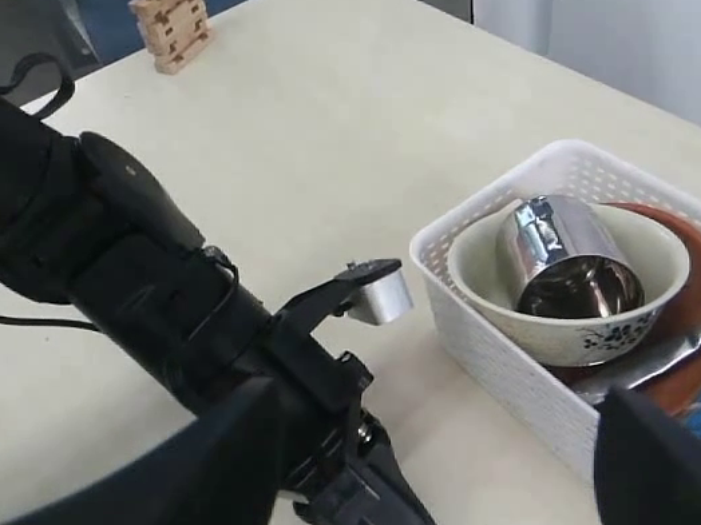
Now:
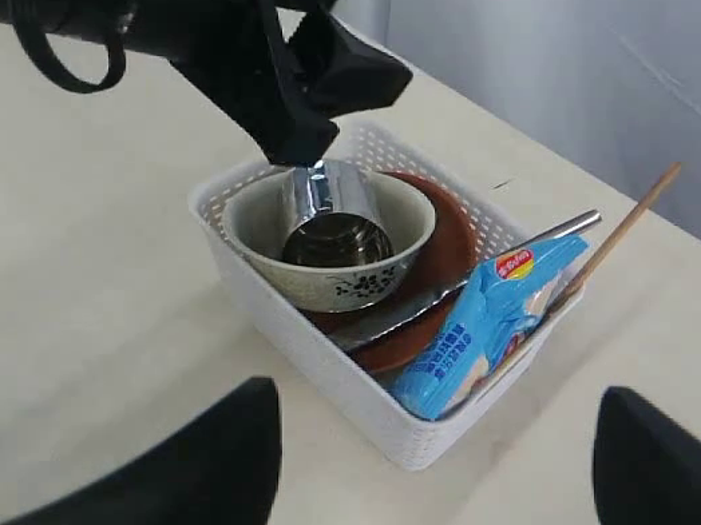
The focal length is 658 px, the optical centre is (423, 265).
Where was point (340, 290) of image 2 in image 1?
[589, 343]
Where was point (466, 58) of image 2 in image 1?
[638, 69]
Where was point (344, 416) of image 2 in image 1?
[586, 482]
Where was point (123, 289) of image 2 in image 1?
[336, 341]
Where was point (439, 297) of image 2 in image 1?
[695, 344]
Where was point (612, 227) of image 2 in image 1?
out of view
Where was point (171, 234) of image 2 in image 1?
hidden
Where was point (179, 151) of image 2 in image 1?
[374, 196]
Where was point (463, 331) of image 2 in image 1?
out of view
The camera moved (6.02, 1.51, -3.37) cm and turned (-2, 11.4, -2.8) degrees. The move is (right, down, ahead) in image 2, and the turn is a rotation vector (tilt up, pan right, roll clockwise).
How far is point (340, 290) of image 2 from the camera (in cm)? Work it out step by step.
Same point in image 1: (589, 343)
Lens distortion: small
With the camera's turn undone = (589, 343) rotated by (2, -11.4, 2.8) degrees = (451, 322)
Shift in x = 451 - 340 = 111 px
Pixels from centre = 451 - 423 = 28 px
Depth = (focal length * move right - pixels from centre * move ahead) / shift = (658 * 6.02 - 28 * (-3.37)) / 111 = (3961.16 - (-94.36)) / 111 = 4055.52 / 111 = 36.5 cm
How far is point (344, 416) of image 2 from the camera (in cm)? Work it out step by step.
Same point in image 1: (586, 482)
Lens distortion: small
With the camera's turn undone = (586, 482) rotated by (2, -11.4, 2.8) degrees = (441, 456)
Shift in x = 441 - 344 = 97 px
Pixels from centre = 441 - 423 = 18 px
Depth = (focal length * move right - pixels from centre * move ahead) / shift = (658 * 6.02 - 18 * (-3.37)) / 97 = (3961.16 - (-60.66)) / 97 = 4021.82 / 97 = 41.5 cm
